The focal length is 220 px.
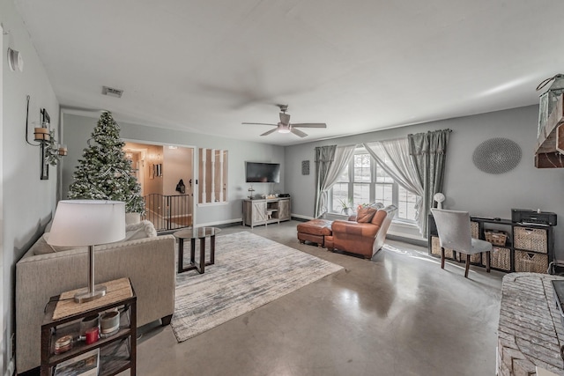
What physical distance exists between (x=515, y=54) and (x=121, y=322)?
4.00 metres

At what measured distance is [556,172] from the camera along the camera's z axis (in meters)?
3.11

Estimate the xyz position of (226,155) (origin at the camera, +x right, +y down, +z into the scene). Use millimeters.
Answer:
(-1556, -921, 6160)

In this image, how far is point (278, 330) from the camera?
6.52 ft

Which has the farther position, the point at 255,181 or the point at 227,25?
the point at 255,181

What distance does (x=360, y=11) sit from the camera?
5.07 ft

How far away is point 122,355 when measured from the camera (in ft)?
4.95

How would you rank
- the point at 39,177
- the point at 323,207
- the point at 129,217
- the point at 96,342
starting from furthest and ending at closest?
the point at 323,207 → the point at 129,217 → the point at 39,177 → the point at 96,342

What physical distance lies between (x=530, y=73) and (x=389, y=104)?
57.3 inches

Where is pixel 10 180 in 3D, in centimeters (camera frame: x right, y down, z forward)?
(-174, -5, 139)

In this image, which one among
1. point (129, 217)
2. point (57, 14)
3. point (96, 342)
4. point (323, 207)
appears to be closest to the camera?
point (96, 342)

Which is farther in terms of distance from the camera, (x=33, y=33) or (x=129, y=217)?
(x=129, y=217)

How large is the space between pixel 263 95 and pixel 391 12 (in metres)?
1.82

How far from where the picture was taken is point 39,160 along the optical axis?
2.22 meters

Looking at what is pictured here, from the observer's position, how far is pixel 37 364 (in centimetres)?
146

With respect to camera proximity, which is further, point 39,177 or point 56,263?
point 39,177

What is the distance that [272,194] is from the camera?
725 centimetres

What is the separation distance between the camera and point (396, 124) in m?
4.55

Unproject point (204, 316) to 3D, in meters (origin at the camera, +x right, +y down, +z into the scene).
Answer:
(-0.77, 1.28, 2.17)

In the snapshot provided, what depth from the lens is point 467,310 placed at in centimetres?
232

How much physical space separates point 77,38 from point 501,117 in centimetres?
561

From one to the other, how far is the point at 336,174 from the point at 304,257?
290cm

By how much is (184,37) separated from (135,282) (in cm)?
212
